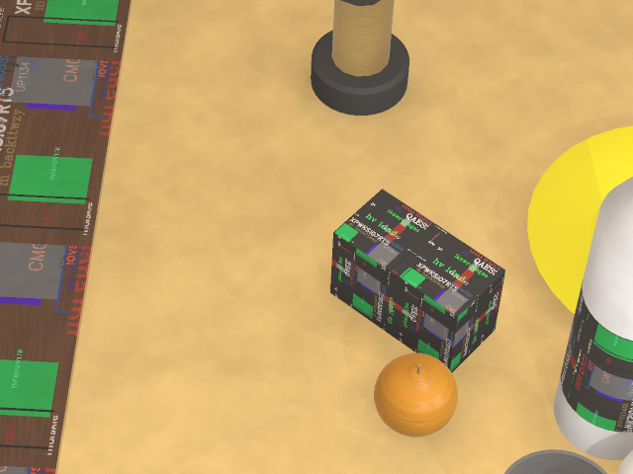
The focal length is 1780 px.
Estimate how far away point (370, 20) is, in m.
1.515
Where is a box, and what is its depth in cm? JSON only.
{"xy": [415, 279], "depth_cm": 136.9}
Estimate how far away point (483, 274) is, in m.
1.375
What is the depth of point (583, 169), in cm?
153.7
